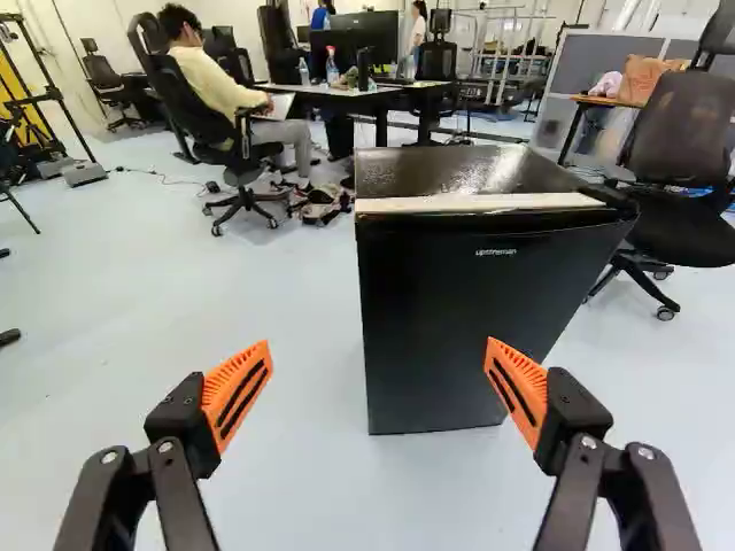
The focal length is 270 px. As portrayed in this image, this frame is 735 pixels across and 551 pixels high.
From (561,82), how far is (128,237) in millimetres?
4250

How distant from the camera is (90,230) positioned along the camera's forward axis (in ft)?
6.614

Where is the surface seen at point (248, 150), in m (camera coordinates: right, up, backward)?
(-0.792, 0.828, -1.660)

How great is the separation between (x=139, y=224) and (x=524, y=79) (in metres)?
6.214

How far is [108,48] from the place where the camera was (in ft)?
13.502

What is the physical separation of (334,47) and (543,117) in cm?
244.6

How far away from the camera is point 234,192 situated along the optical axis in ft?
8.213

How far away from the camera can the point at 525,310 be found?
0.559m

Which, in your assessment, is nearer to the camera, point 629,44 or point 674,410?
point 674,410

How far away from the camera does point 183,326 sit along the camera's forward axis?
128.5cm

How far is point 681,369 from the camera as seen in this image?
110.0 centimetres

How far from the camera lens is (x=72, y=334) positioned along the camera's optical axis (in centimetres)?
125.3

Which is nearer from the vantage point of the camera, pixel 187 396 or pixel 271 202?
pixel 187 396

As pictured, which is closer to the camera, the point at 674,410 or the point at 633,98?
the point at 674,410

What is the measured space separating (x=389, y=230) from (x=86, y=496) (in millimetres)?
394

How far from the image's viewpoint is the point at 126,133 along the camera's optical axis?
14.741ft

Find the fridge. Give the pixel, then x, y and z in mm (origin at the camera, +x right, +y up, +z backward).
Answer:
(425, 299), at (89, -23, -518)

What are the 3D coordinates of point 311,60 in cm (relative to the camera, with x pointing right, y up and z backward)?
(-52.1, 177.0, -211.3)
